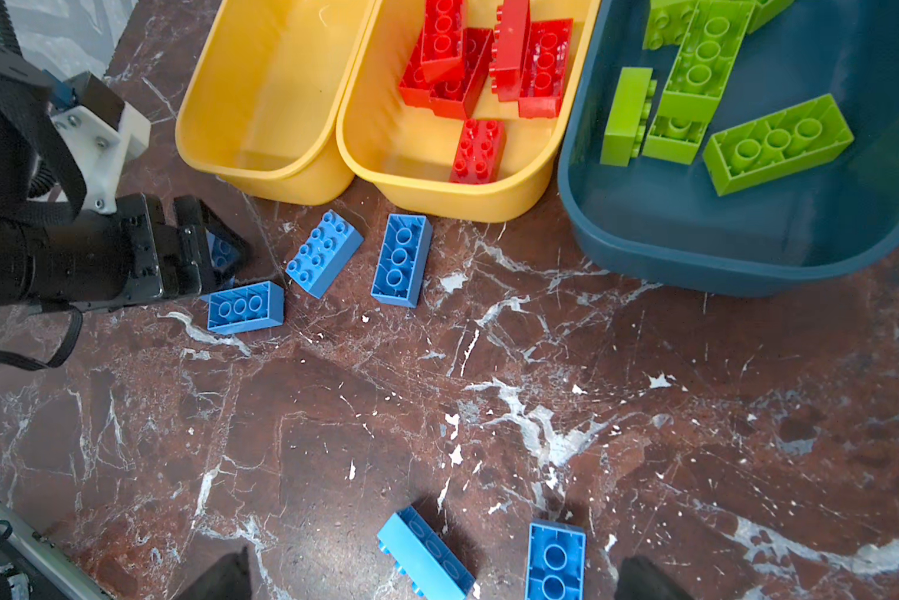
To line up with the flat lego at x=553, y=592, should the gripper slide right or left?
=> right
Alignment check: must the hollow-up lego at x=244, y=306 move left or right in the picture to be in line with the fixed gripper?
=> right
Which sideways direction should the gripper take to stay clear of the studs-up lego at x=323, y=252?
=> right
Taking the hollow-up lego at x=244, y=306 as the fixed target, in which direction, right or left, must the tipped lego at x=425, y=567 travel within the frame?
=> left
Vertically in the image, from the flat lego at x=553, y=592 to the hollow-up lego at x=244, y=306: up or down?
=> up
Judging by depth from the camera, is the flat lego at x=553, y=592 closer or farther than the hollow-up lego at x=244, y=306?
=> closer
